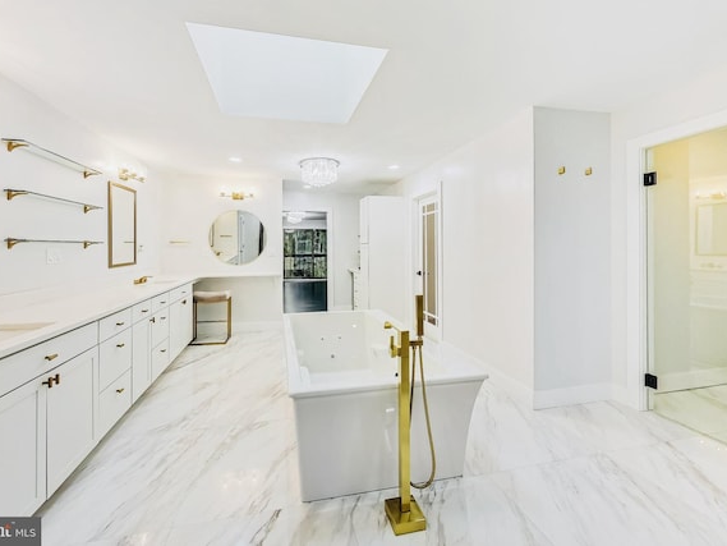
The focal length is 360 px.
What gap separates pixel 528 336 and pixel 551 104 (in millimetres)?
1742

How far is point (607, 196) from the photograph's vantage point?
283cm

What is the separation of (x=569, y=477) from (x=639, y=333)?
138 centimetres

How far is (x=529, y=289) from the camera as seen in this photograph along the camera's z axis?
2.74 metres

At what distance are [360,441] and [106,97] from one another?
279 centimetres

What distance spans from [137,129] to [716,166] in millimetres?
4786

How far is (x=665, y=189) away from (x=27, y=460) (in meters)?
4.13

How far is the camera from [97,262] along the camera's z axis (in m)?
3.20

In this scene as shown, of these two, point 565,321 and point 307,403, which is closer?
point 307,403

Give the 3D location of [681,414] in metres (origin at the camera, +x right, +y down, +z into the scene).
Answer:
(2.31, 1.03, 2.60)

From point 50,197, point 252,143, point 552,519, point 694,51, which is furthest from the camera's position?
point 252,143

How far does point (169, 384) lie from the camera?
325 cm

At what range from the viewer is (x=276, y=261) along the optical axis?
17.5 feet

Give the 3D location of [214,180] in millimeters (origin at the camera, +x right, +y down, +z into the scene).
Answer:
(-2139, -1316, 5090)

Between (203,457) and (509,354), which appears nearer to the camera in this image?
(203,457)

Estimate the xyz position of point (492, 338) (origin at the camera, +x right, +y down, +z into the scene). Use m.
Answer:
(1.17, 0.59, 3.24)

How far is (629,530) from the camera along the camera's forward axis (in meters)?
1.56

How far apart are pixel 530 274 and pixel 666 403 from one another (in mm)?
1451

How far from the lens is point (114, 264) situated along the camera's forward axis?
3.49 meters

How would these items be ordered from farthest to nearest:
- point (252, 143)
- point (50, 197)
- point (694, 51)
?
point (252, 143) → point (50, 197) → point (694, 51)

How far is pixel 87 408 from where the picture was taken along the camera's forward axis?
1955mm

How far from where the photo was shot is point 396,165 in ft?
14.8

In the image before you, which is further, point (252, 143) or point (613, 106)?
point (252, 143)
